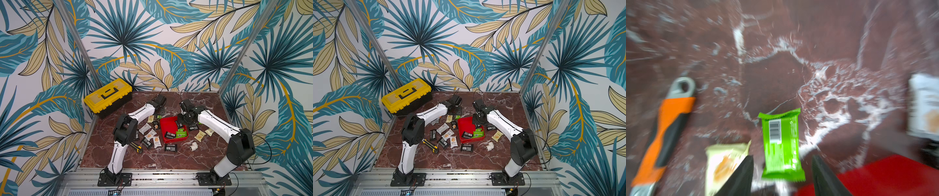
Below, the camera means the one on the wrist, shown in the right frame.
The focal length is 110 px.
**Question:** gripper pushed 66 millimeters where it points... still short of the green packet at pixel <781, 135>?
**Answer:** Nope

